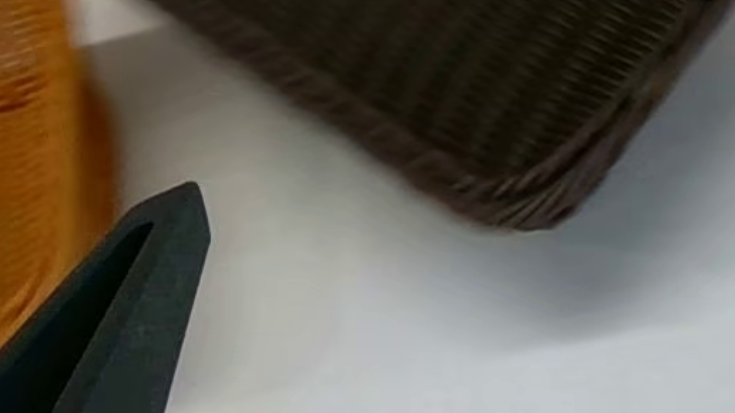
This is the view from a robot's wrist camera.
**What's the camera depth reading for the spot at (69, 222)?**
387 mm

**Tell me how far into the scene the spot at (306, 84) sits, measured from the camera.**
344 mm

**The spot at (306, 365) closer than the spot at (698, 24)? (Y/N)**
N

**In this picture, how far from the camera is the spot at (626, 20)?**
395 mm

